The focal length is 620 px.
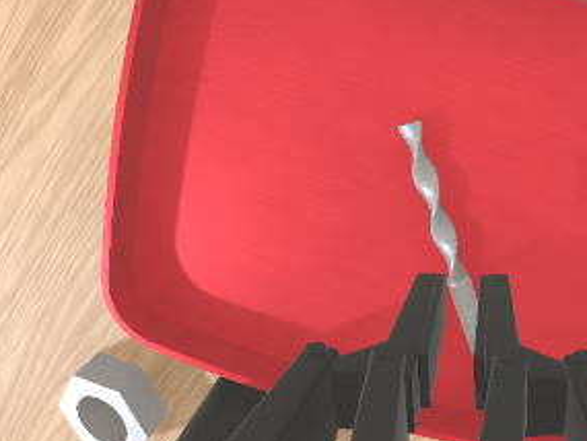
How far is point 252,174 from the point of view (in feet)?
0.695

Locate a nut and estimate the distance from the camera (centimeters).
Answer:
(101, 419), 26.6 centimeters

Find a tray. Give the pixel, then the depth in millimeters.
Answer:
[522, 141], 182 millimeters

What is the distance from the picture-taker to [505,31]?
6.79 inches

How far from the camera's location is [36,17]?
0.225 meters

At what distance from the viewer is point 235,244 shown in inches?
8.76

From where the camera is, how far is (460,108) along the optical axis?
7.25 inches

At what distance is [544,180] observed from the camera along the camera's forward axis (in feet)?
0.601
